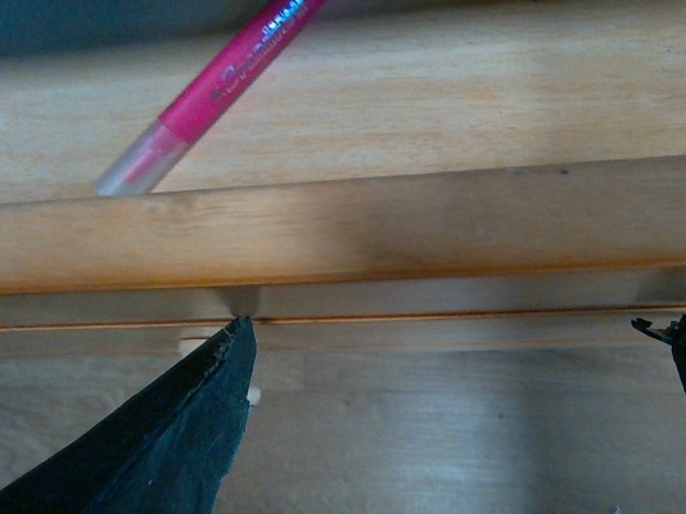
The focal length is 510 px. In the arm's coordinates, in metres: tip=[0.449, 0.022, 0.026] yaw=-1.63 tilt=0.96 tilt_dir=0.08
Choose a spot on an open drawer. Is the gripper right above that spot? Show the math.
Open drawer: at (386, 233)
Going straight down, the gripper lands at: (452, 326)
Gap right in the picture: about -0.005 m
Gap up in the picture: about 0.007 m
Picture right, in the arm's axes = (cos(yaw), sin(yaw)) = (cos(-1.63), sin(-1.63)) = (-0.059, -0.998)
Picture up, in the arm's axes = (-sin(yaw), cos(yaw)) = (0.998, -0.059)
Move = gap right * picture right + gap up * picture up = -0.005 * (-0.059, -0.998) + 0.007 * (0.998, -0.059) = (0.007, 0.005) m
Goal = tip + move = (0.449, 0.022) + (0.007, 0.005) = (0.456, 0.027) m
Length of the move = sqrt(0.007^2 + 0.005^2) = 0.009 m
Lined up (within 0.02 m)? 0.009 < 0.02, so yes
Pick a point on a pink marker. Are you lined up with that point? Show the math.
Pink marker: at (226, 76)
Going straight down, the gripper lands at: (452, 326)
Gap right in the picture: about -0.089 m
Gap up in the picture: about 0.106 m
Picture right, in the arm's axes = (cos(yaw), sin(yaw)) = (cos(-1.63), sin(-1.63)) = (-0.059, -0.998)
Picture up, in the arm's axes = (-sin(yaw), cos(yaw)) = (0.998, -0.059)
Move = gap right * picture right + gap up * picture up = -0.089 * (-0.059, -0.998) + 0.106 * (0.998, -0.059) = (0.111, 0.083) m
Goal = tip + move = (0.449, 0.022) + (0.111, 0.083) = (0.560, 0.105) m
Length of the move = sqrt(0.111^2 + 0.083^2) = 0.139 m
Lined up (within 0.02 m)? 0.139 >= 0.02, so no
